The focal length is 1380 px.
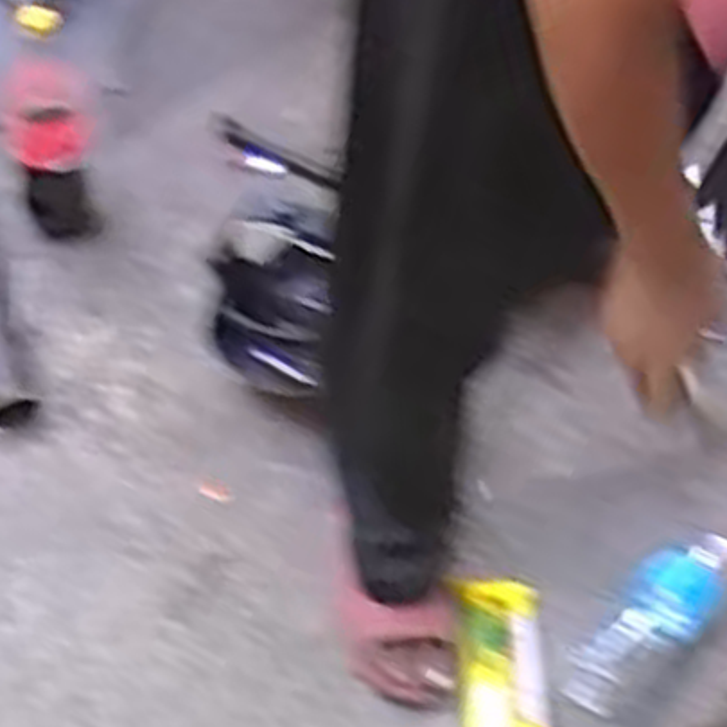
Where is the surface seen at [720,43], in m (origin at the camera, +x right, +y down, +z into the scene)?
(0.177, -0.159, 0.719)

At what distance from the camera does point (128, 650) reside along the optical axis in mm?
1534

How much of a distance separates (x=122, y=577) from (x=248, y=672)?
193mm

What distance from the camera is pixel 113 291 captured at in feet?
5.843

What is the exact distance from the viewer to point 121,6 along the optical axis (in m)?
1.987

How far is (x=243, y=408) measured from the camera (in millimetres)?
1694

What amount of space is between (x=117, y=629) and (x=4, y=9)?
0.914 m

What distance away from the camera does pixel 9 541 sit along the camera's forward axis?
1.600 metres

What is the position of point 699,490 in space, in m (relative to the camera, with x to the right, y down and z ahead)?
(0.395, 0.153, 1.672)

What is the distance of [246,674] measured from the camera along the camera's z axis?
1520mm

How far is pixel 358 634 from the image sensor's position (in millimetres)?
1542

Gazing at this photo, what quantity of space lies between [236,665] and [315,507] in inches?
8.43

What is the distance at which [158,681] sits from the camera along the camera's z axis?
1.518 meters

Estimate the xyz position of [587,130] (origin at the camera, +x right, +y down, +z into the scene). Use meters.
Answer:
(0.141, -0.147, 0.901)

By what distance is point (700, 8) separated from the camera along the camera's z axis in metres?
0.706
